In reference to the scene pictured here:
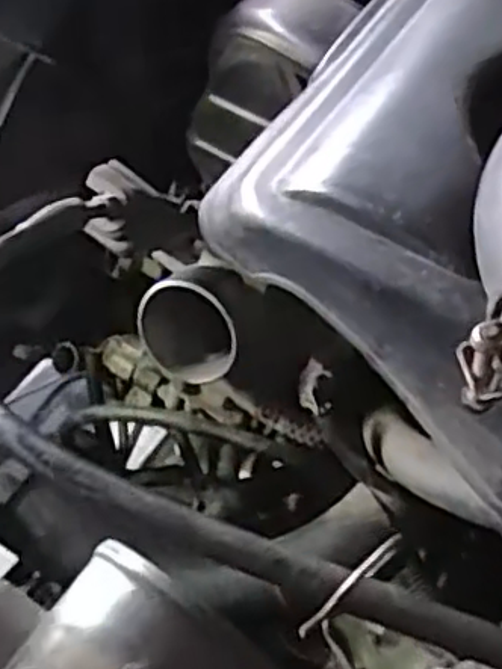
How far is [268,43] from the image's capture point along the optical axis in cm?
49.8

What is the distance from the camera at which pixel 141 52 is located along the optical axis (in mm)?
661

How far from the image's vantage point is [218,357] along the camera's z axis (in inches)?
18.94

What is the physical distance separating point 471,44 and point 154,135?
417 millimetres

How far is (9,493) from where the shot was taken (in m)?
0.463

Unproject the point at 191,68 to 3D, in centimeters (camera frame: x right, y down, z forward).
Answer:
(-5.0, -21.9, 69.8)

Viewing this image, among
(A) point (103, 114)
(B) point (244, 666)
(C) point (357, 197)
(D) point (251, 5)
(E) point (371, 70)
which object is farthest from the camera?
(A) point (103, 114)

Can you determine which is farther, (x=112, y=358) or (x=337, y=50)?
(x=112, y=358)

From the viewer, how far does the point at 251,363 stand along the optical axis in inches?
18.68

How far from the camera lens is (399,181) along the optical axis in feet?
1.158

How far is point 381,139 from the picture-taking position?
36.8cm

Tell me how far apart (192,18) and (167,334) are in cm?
29.3

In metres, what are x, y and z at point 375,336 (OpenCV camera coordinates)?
(0.054, 0.000, 0.378)

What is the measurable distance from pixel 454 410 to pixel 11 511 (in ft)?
0.754

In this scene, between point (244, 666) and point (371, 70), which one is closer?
point (244, 666)

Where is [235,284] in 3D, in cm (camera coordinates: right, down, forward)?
(-0.8, -2.6, 45.6)

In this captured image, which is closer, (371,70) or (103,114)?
(371,70)

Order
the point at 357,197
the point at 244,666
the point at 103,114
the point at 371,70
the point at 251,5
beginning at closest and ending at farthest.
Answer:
the point at 244,666 < the point at 357,197 < the point at 371,70 < the point at 251,5 < the point at 103,114

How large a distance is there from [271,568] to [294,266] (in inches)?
7.19

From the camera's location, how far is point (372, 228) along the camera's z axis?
35.5 centimetres

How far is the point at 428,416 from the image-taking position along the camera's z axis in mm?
386

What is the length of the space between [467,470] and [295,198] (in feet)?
0.462

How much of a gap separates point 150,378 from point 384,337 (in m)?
0.183
